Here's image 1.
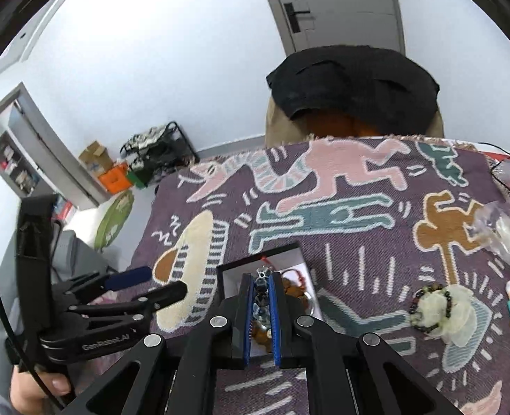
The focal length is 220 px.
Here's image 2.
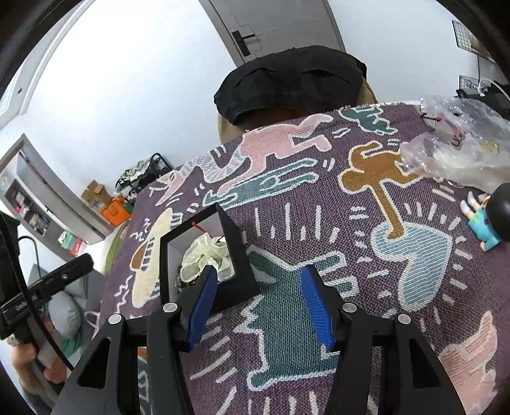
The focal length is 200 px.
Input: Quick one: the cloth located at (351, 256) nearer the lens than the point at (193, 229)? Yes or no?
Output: yes
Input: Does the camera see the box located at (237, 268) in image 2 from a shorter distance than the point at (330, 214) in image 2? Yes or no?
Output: yes
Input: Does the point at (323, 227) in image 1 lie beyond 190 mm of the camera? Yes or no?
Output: yes
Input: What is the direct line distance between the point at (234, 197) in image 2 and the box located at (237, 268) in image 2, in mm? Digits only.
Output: 174
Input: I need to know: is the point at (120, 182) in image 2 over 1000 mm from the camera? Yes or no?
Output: yes
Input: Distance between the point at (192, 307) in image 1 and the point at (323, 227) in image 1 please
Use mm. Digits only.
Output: 226
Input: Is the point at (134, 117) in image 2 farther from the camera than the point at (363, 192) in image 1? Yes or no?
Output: yes
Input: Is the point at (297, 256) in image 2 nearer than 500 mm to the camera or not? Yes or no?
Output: yes
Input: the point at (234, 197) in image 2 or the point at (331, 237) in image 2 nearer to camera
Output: point at (331, 237) in image 2
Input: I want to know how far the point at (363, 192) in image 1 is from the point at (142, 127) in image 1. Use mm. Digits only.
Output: 2003
